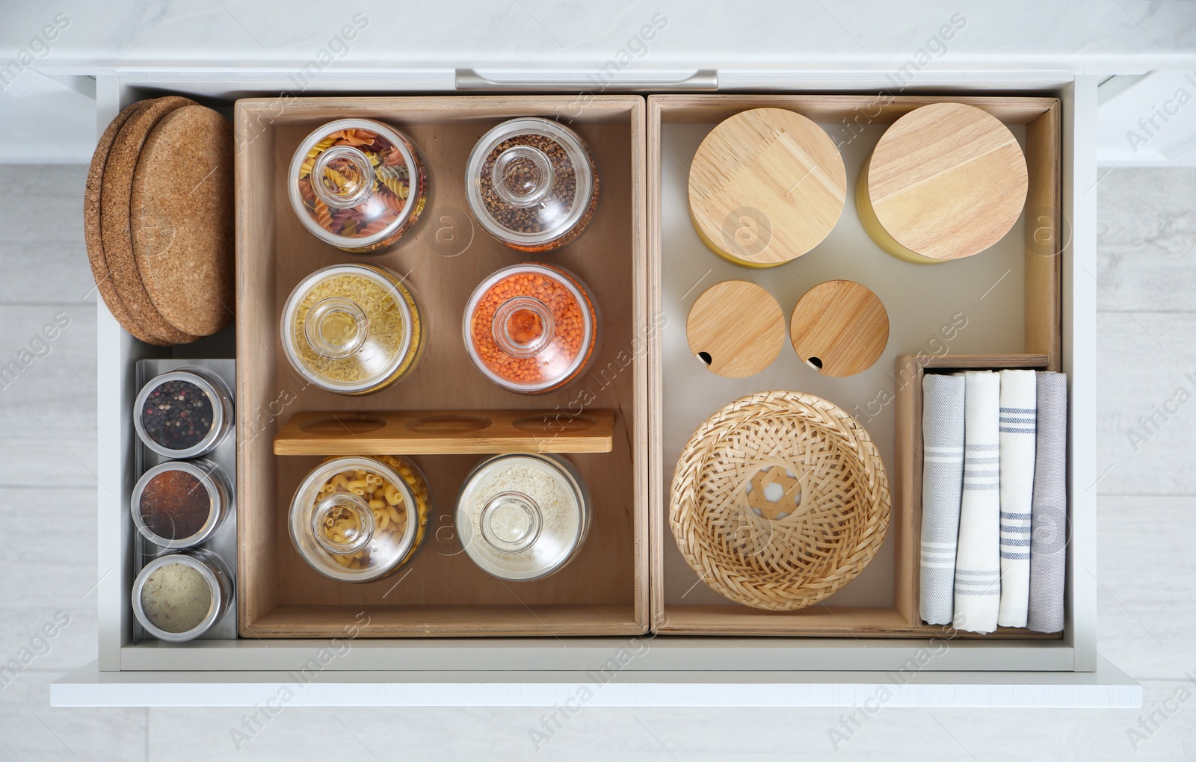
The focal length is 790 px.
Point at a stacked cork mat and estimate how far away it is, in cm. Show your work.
Position in the image: (163, 221)
Opposite edges: (161, 99), (167, 345)
Size in pixels = sqrt((167 - 161)^2 + (345 - 99)^2) = 246 px
Physical size ≈ 17.4 cm
Depth = focal length * physical size / size in pixels = 790 * 17.4 / 246 = 55.9 cm
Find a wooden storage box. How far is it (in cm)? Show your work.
Position in the image: (440, 382)
Opposite edges: (430, 101), (450, 636)
Size in pixels = sqrt((450 - 430)^2 + (636 - 101)^2) = 535 px
Physical size ≈ 44.8 cm
Depth = focal length * physical size / size in pixels = 790 * 44.8 / 535 = 66.2 cm
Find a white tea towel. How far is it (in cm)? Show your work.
Position in the image: (980, 506)
Opposite edges: (975, 630), (984, 370)
Size in pixels = sqrt((984 - 975)^2 + (630 - 370)^2) = 260 px
Physical size ≈ 18.8 cm
Depth = focal length * physical size / size in pixels = 790 * 18.8 / 260 = 57.1 cm
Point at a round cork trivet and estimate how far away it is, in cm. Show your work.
Position in the image: (123, 222)
Opposite edges: (131, 117), (143, 330)
Size in pixels = sqrt((143 - 131)^2 + (330 - 117)^2) = 213 px
Physical size ≈ 14.5 cm
Depth = focal length * physical size / size in pixels = 790 * 14.5 / 213 = 53.8 cm
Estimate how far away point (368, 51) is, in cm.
52.4
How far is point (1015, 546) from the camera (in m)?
0.57
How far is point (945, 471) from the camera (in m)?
0.58
